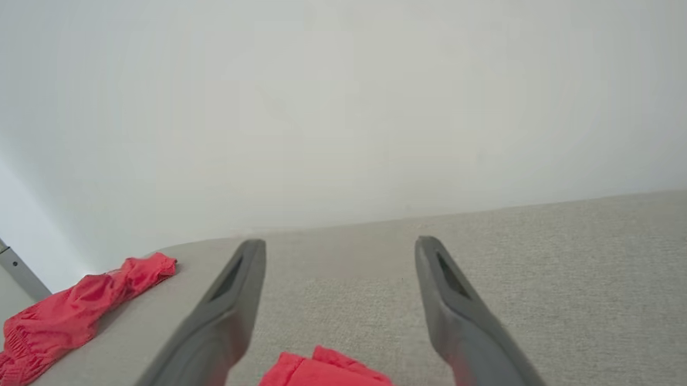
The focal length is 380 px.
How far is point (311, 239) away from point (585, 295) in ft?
0.958

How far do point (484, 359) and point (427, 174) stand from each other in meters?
0.499

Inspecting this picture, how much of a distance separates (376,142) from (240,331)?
498 millimetres

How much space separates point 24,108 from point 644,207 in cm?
112.9

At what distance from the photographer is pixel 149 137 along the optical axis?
0.744m

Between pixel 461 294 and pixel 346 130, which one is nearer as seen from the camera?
pixel 461 294

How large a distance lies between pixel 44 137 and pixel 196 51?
535 millimetres

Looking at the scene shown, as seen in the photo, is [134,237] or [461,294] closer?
[461,294]

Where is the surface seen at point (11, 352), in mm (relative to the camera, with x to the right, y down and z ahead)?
(-381, 181, 406)

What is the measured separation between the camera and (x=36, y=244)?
1.032m

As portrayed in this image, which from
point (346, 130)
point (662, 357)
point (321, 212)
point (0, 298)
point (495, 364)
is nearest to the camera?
point (495, 364)

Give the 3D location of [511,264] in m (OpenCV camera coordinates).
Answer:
(0.132, 0.056, 0.286)

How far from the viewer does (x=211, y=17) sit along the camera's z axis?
0.580 meters

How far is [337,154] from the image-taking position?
598 millimetres

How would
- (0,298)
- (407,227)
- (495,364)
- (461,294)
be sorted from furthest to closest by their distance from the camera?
(0,298), (407,227), (461,294), (495,364)

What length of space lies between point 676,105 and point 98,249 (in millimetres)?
1231

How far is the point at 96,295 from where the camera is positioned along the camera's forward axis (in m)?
0.444

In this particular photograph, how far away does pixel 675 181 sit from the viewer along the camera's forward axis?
1.421 feet

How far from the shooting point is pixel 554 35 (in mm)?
425

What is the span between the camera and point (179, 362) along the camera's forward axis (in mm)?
66

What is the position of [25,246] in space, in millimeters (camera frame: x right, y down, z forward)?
(-865, 144, 1004)

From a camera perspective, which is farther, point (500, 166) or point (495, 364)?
point (500, 166)

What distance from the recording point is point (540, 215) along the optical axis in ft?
1.119
